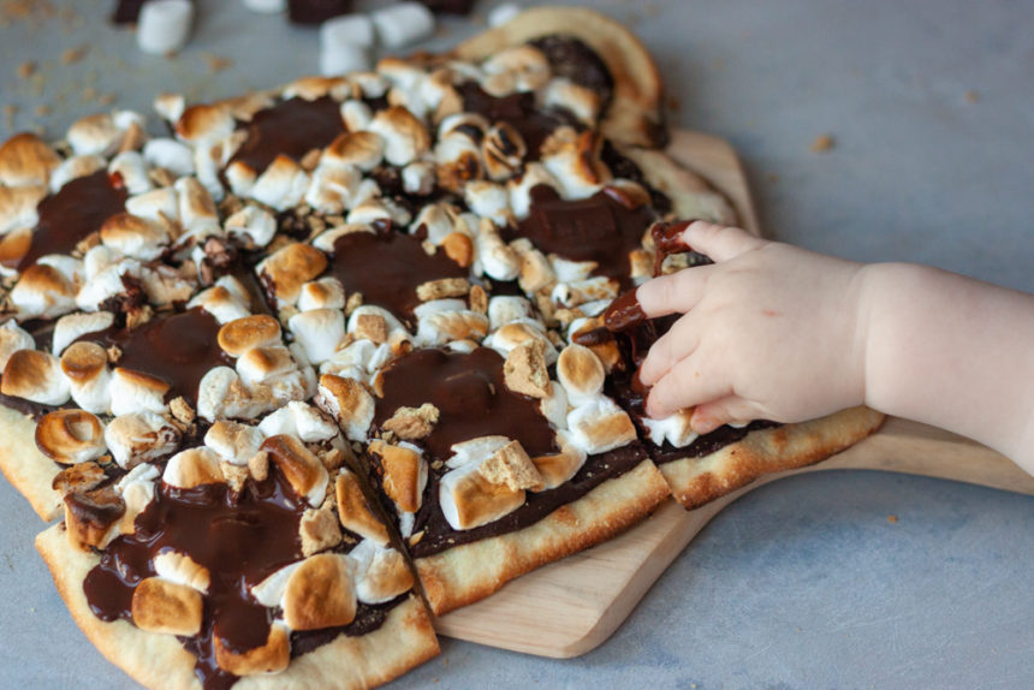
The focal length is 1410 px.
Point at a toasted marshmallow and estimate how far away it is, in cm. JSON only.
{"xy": [475, 498], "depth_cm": 39.8}
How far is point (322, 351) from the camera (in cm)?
43.2
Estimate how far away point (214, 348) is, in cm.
42.6
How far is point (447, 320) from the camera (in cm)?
43.6
